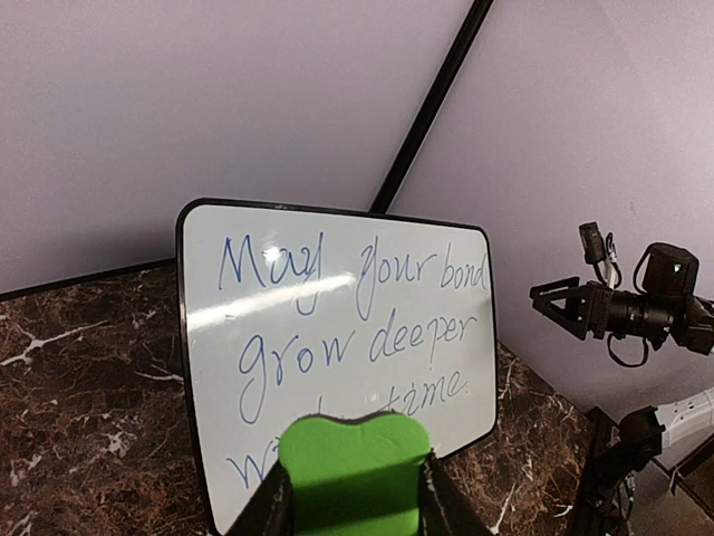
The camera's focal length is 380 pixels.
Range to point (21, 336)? 33.3 cm
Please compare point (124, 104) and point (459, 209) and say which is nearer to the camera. point (124, 104)
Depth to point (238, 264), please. 30.3 cm
